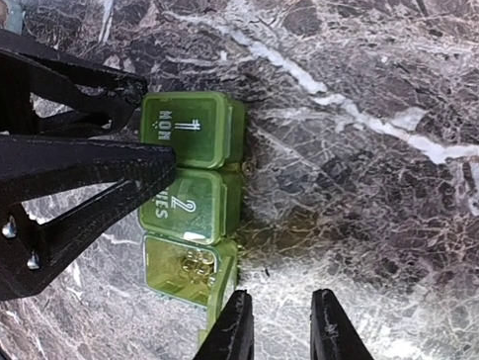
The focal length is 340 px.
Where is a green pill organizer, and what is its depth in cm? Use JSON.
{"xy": [201, 124], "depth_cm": 12.2}
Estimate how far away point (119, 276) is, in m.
0.166
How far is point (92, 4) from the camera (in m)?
0.182
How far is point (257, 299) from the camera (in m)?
0.138
